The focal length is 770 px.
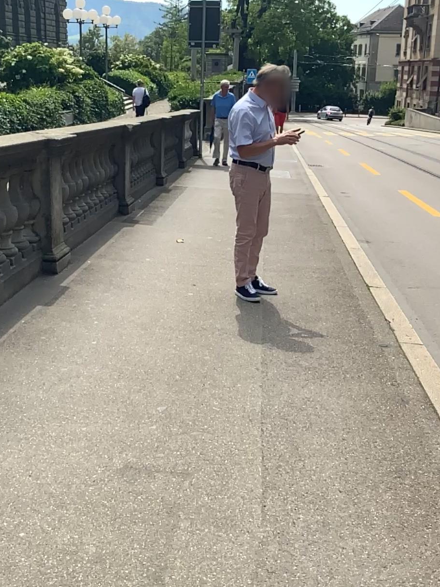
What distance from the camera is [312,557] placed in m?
2.56

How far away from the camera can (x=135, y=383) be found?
12.7 feet

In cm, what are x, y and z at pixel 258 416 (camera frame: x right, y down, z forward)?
(18, 56, 360)

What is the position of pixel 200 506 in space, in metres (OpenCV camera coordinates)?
(-0.07, 0.76, 2.80)

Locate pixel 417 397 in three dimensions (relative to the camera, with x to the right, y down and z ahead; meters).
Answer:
(0.98, 0.52, 3.91)

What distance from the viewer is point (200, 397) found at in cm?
376

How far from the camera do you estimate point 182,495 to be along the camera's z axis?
2.86 m

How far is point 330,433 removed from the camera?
3.46m

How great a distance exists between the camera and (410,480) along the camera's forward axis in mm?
3085

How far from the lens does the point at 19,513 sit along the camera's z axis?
264 cm

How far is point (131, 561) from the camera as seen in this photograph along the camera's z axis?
2.45 metres

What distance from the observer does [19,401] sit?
3517 mm
